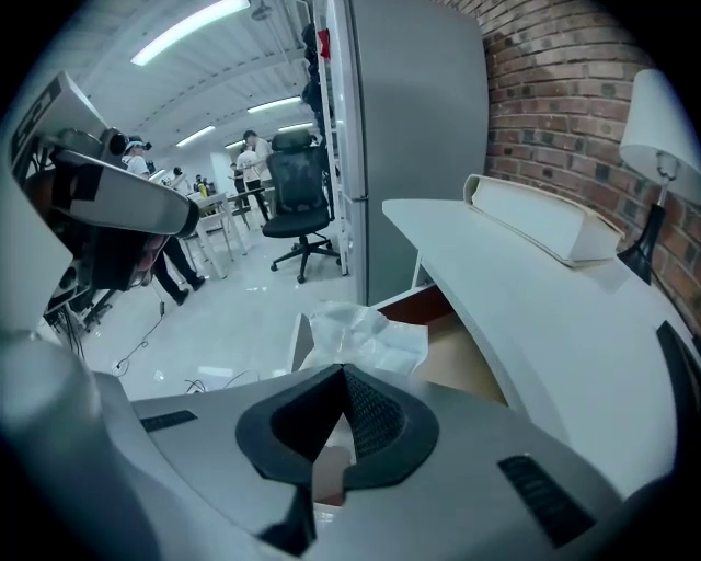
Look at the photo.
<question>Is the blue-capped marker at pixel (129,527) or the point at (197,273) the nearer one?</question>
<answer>Blue-capped marker not visible.</answer>
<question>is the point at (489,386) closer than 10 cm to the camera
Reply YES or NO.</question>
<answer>NO.</answer>
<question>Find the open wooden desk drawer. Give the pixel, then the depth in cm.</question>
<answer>(473,368), 22 cm</answer>
